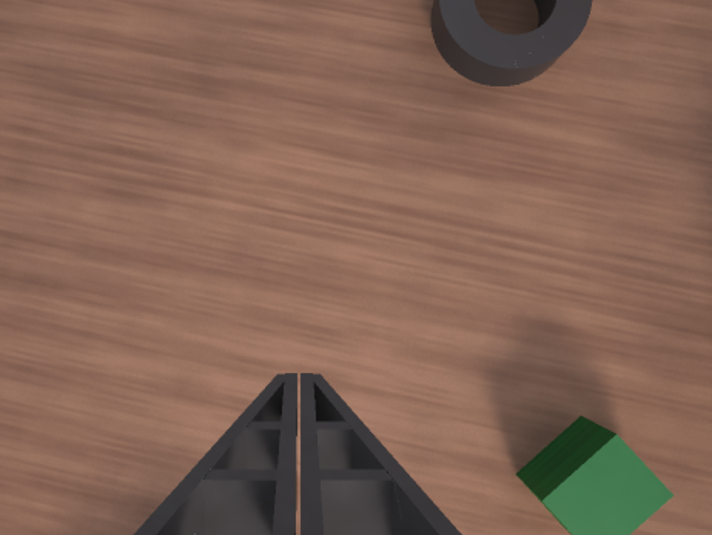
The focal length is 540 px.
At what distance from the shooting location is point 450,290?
0.767 ft

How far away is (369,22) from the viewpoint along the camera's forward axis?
237 mm

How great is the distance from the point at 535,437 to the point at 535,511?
0.098ft

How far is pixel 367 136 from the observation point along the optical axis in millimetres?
235

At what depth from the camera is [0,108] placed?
228mm

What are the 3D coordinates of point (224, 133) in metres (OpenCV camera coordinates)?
(-0.058, -0.059, 0.232)

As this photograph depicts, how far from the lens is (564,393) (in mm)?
234

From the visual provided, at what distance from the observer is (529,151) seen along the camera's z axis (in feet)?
0.779

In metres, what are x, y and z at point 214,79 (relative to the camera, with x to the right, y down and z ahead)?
(-0.062, -0.082, 0.233)

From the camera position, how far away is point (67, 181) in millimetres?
228

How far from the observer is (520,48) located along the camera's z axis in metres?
0.219

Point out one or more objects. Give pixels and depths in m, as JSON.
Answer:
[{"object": "block", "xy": [594, 486], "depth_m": 0.204}]

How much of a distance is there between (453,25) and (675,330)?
15.3cm
